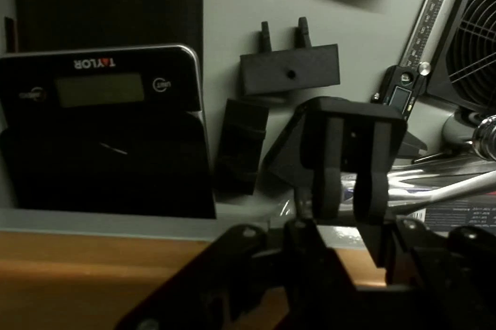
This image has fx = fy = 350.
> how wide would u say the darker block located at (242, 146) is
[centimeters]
~3.5 cm
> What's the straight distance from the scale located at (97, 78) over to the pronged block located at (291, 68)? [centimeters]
~14.4 cm
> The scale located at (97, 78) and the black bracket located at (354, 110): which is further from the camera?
The scale
